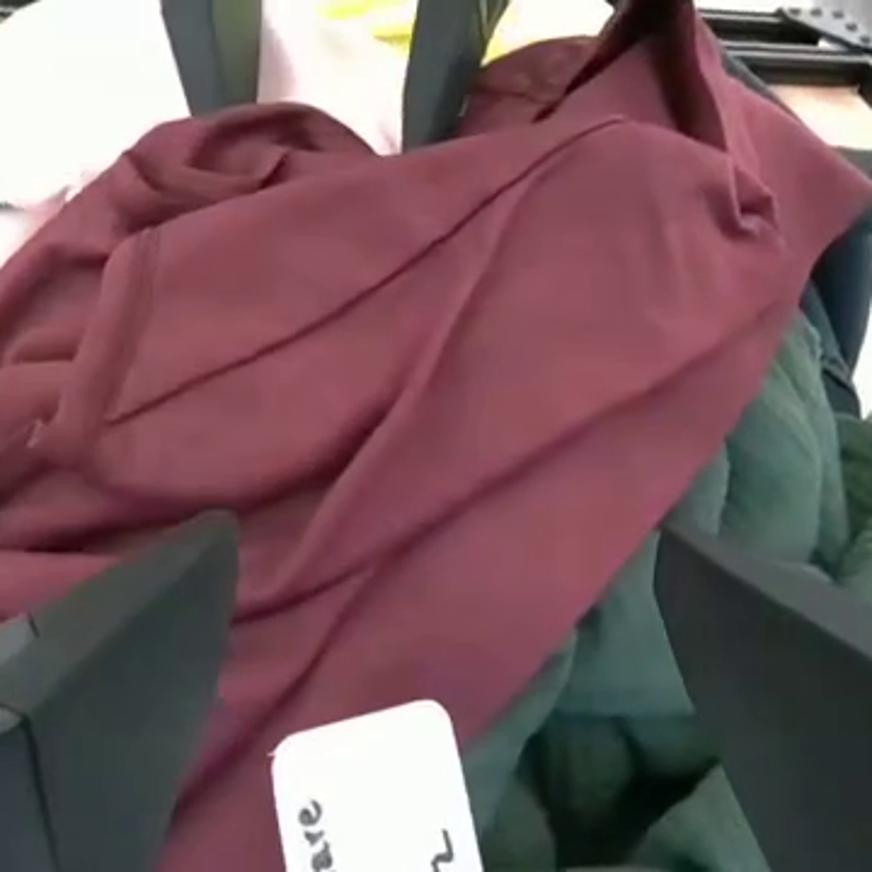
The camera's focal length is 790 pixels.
To steer the gripper toward the white paper tag, which vertical direction in the image is correct? Answer in JSON.
=> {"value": "down"}
Is the gripper located right or left of the white paper tag in the camera view? Answer in JSON.
=> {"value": "right"}
Does the maroon garment near column 417, row 352 need to move down or up in the image so that it reaches the white paper tag? Answer in JSON.
=> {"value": "down"}
